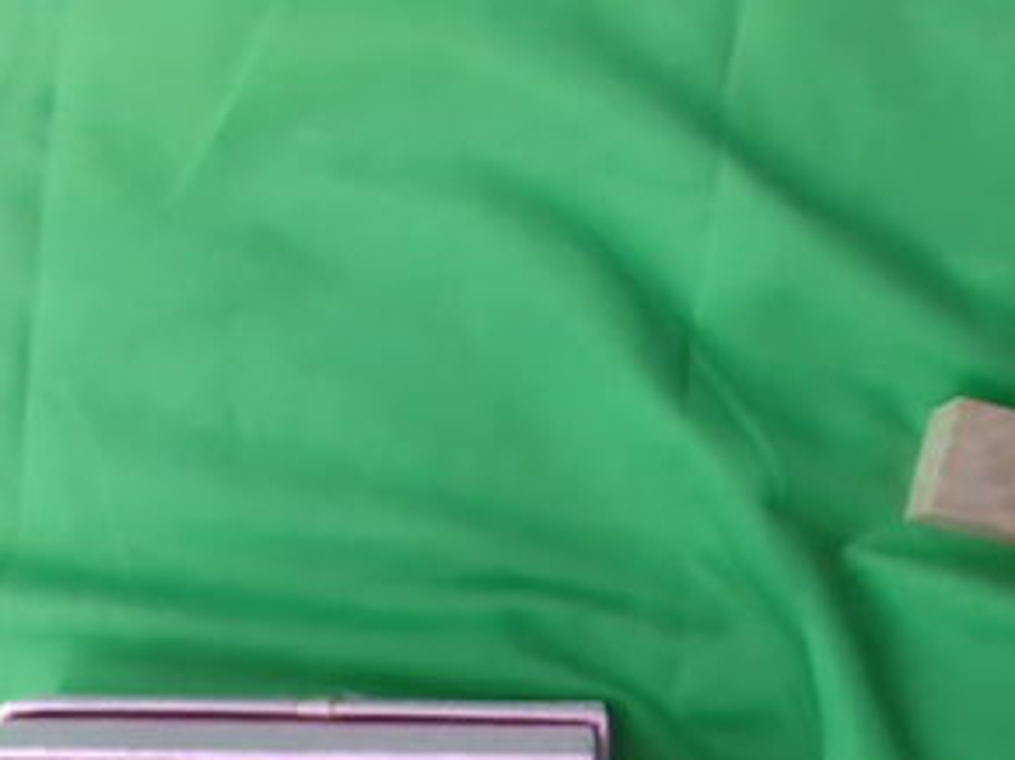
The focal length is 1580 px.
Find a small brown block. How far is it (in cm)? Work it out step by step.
Position in the image: (992, 457)
Opposite edges: (975, 535), (1003, 412)
Apparent span = √((1003 - 975)² + (535 - 412)²) = 126 px
Real span ≈ 3.2 cm
Depth = focal length · real span / apparent span = 1580 · 3.2 / 126 = 40.1 cm
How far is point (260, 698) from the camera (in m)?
0.420
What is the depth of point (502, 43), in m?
0.425
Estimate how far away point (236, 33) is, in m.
0.425
